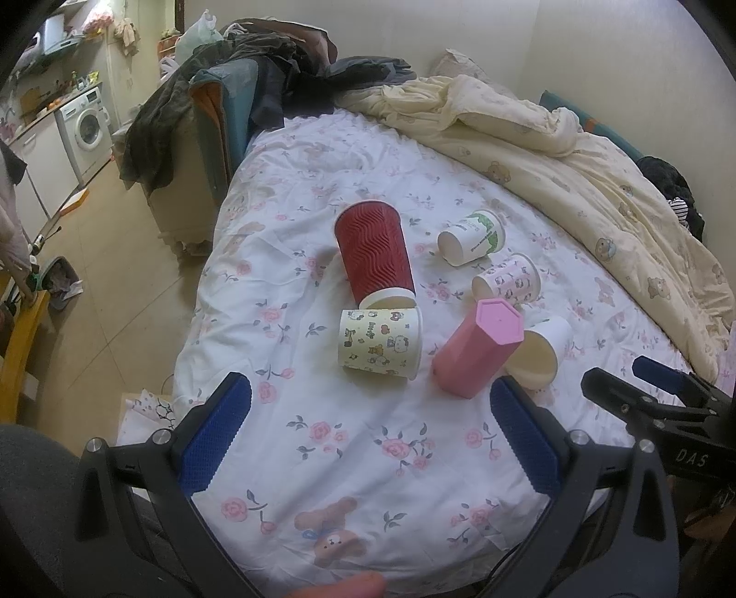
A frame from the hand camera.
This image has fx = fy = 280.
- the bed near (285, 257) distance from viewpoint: 33.0 cm
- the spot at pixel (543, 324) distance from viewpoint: 26.8 cm
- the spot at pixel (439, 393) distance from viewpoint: 26.6 cm
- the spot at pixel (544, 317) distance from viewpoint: 34.7 cm
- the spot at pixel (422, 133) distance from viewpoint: 61.4 cm
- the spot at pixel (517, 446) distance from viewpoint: 7.7 cm
